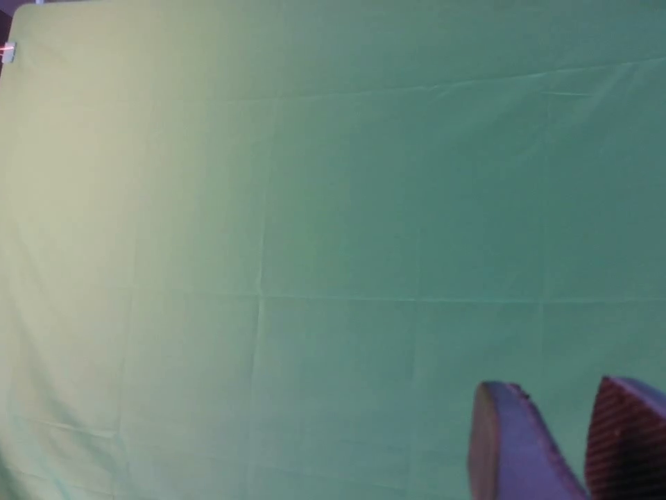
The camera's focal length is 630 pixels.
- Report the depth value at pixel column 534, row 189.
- approx. 68.5cm
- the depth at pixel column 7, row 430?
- approx. 89.3cm
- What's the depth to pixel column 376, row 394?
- approx. 71.2cm
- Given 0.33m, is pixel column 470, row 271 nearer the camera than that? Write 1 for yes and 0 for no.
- 0
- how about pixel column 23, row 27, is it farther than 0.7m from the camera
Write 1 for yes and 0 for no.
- 1
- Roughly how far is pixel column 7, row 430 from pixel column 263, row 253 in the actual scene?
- approx. 46.4cm
